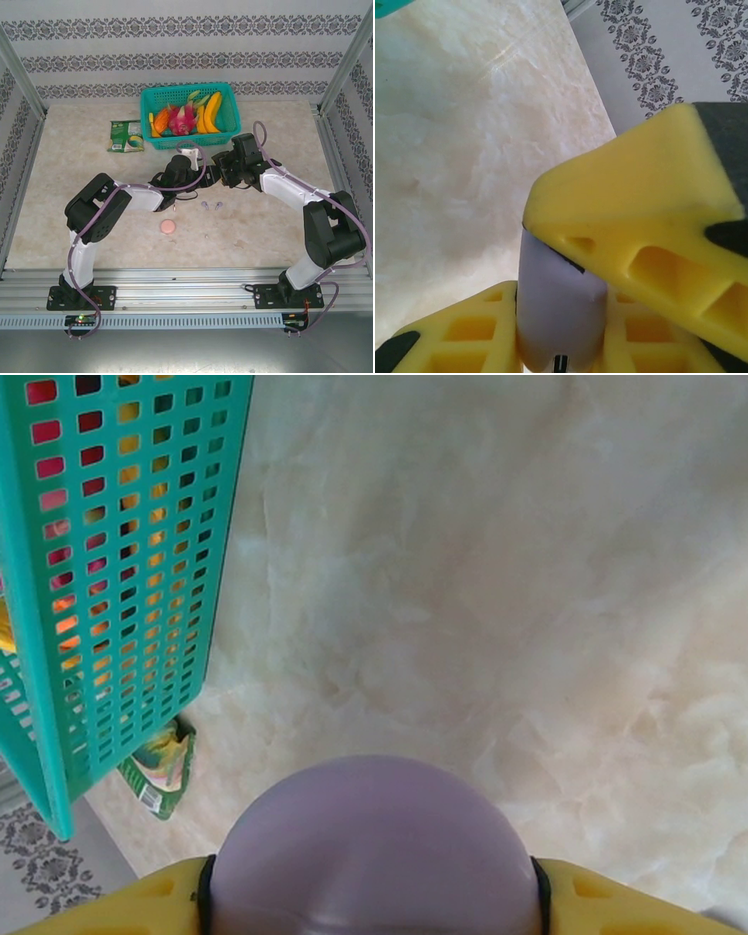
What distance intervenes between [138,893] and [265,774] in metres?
0.259

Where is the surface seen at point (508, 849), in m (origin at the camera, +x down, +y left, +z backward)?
(0.029, -0.020, -0.082)

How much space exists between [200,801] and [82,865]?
41.9 centimetres

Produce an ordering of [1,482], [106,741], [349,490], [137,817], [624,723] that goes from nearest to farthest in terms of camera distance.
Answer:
[1,482], [624,723], [349,490], [106,741], [137,817]

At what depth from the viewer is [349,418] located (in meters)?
0.192

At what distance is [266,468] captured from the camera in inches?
9.08

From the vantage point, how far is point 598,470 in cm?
14.3

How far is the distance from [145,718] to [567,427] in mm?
248

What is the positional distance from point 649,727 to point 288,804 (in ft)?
0.380

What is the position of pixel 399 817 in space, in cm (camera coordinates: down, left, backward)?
(2.3, -0.4, -8.0)

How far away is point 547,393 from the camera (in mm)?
145

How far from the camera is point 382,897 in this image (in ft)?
0.249

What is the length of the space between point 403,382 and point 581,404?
5.7 cm

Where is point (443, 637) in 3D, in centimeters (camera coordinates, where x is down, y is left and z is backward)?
(-0.6, -2.4, -19.8)

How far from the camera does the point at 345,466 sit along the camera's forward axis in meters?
0.201

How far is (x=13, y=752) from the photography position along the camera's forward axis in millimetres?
311

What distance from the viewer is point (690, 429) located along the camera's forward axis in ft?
0.414

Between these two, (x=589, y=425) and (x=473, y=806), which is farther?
(x=589, y=425)

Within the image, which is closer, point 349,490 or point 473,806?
point 473,806

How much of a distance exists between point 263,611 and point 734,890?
21.3cm

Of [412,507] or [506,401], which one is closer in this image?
[506,401]

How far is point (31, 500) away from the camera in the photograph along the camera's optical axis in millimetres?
149

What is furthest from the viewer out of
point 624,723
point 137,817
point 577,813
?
point 137,817
